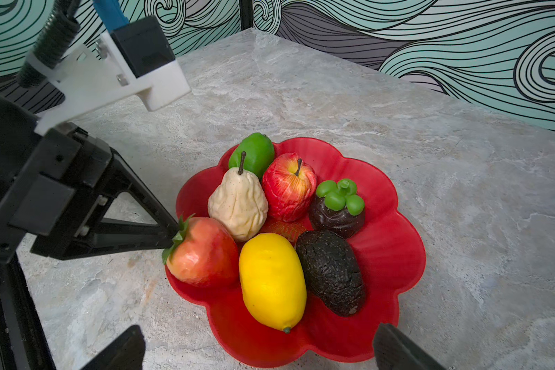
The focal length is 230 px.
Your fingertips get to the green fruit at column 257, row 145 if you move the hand 0.2 cm right, 2.2 cm up and 21.0 cm forward.
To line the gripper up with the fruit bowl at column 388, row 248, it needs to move 13.7 cm right.
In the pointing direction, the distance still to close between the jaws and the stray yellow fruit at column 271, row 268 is 9.2 cm.
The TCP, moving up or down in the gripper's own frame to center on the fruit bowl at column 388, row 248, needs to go 6.0 cm down.
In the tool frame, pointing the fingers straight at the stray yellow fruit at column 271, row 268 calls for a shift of 1.3 cm right and 4.7 cm down.
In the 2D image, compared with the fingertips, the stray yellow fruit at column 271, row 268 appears higher.
